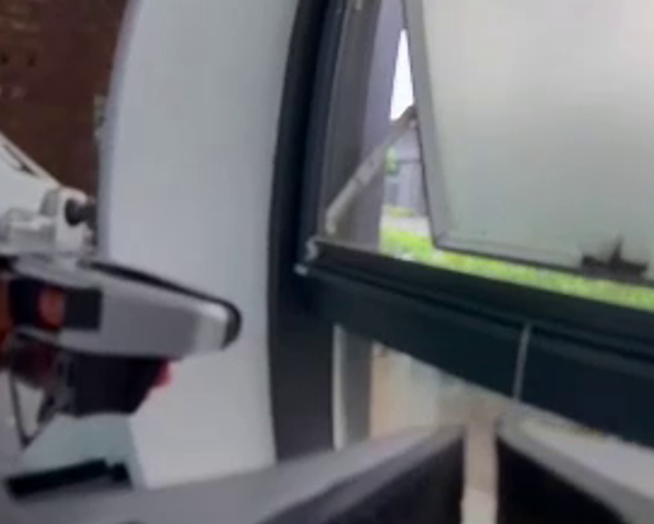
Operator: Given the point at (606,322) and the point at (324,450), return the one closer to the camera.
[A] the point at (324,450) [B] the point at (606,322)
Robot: B
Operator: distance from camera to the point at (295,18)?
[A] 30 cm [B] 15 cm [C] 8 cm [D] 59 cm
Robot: D
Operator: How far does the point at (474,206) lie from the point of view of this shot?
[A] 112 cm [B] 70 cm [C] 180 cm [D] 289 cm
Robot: B
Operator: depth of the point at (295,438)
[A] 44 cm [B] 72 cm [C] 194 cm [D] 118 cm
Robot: B
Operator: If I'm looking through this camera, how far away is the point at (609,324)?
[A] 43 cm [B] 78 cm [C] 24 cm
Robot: C
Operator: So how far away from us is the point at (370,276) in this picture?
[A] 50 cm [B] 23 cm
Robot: A
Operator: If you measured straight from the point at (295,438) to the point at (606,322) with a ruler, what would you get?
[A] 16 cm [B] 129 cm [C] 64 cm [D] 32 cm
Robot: C
